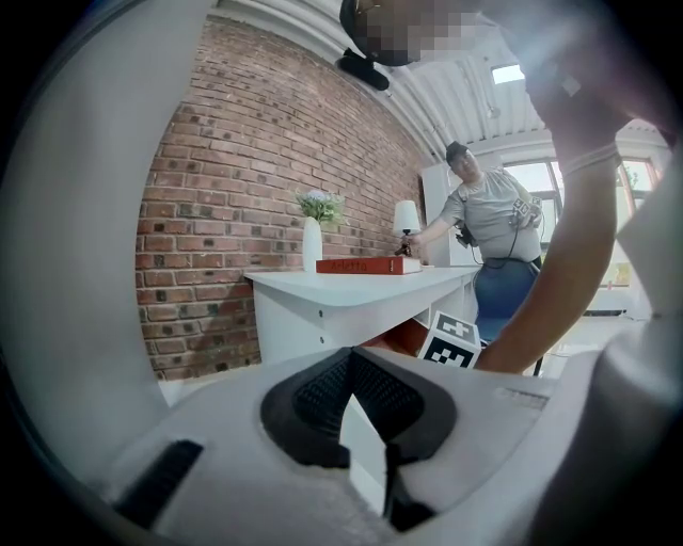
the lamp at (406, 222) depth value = 0.82m
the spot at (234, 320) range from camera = 0.55m
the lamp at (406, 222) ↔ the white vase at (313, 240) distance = 0.53m
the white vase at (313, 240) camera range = 0.58m
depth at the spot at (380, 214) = 1.18m
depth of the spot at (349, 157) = 0.95m
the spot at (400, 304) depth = 0.28m
